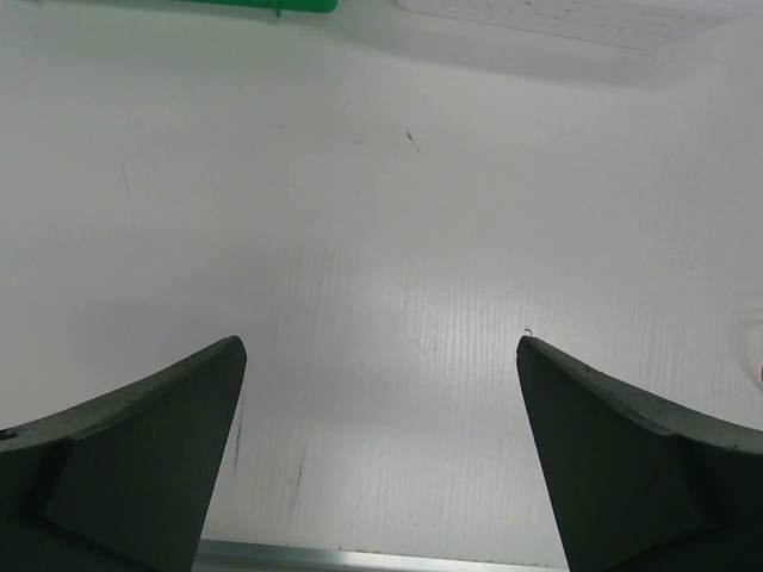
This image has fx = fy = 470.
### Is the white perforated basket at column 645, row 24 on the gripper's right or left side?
right

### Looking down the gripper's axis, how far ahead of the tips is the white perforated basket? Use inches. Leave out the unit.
10.7

